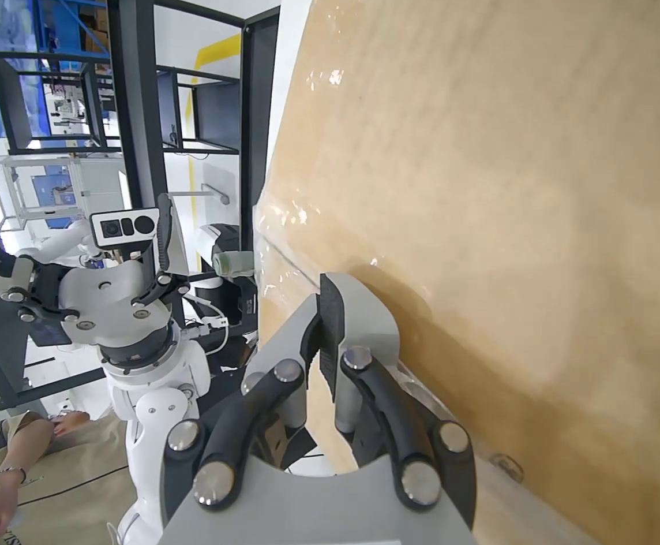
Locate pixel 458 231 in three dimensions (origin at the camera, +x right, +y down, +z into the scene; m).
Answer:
(0.044, -0.013, 0.094)

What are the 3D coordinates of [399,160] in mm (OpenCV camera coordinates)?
(26, -41, 104)

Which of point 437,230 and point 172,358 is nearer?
point 437,230

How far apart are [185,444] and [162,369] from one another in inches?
9.94

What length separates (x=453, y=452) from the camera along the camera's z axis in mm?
63

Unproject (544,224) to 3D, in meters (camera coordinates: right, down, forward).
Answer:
(0.060, -0.013, 0.076)

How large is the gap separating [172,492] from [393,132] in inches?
4.88

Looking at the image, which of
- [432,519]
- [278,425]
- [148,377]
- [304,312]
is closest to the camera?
[432,519]

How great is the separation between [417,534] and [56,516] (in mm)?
894

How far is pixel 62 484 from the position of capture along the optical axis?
0.551m

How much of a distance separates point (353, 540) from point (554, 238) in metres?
0.088

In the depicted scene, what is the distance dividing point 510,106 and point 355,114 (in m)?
0.059

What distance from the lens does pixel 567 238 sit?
0.073 meters

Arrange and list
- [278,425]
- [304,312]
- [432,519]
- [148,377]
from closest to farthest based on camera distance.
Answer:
[432,519], [278,425], [304,312], [148,377]

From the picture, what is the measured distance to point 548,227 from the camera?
0.247 feet

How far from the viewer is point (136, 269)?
0.693 feet

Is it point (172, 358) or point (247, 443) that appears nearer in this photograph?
point (247, 443)

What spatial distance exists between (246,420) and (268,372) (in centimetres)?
1.5

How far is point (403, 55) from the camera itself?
0.308ft

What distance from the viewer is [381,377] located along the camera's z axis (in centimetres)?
7.5

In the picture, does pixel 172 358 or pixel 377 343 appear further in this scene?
pixel 172 358

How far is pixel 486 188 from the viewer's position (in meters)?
0.085

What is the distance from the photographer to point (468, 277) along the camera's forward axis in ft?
0.312
